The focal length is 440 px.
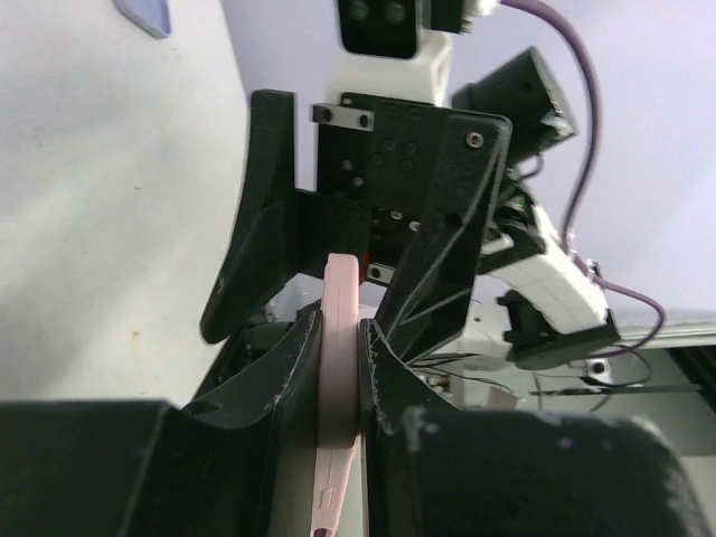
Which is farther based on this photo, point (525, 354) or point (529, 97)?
point (525, 354)

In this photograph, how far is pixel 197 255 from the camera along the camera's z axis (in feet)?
1.616

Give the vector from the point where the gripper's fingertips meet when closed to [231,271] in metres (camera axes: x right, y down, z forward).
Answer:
(-0.045, -0.018, 0.028)

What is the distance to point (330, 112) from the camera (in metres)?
0.207

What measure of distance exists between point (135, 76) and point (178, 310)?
0.227m

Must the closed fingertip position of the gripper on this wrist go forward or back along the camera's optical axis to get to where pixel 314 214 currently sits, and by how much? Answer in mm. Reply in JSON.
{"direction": "forward", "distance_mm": 68}

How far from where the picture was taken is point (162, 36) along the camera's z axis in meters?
0.446

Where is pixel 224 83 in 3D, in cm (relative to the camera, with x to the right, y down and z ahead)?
(-18.1, -26.2, 60.3)

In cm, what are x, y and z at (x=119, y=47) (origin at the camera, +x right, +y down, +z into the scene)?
(-21.0, -20.1, 38.7)

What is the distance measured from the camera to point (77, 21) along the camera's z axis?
13.42 inches

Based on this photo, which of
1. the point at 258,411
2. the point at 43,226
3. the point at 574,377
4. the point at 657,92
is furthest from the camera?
the point at 574,377

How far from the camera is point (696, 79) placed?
67.0 cm

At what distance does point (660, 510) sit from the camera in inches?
1.17

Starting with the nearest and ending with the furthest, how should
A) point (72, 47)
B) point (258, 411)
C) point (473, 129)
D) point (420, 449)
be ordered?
point (420, 449) → point (258, 411) → point (473, 129) → point (72, 47)

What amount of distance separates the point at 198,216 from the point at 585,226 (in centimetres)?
67.2

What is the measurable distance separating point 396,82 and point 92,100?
276mm

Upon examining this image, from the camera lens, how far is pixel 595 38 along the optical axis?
2.131 feet

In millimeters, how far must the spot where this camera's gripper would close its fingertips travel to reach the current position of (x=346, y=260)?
26

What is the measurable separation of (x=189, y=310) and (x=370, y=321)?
1.246ft

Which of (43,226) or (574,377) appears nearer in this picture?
(43,226)

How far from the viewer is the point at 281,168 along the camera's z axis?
0.192 meters

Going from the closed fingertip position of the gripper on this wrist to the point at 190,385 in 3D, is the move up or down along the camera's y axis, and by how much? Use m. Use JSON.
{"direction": "down", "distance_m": 0.099}

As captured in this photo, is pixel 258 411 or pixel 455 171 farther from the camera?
pixel 455 171

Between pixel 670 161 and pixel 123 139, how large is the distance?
81.7 centimetres

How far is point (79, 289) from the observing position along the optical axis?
1.052ft

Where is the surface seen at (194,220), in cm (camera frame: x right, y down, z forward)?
(-18.1, -5.9, 49.1)

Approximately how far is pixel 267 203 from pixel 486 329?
0.426 m
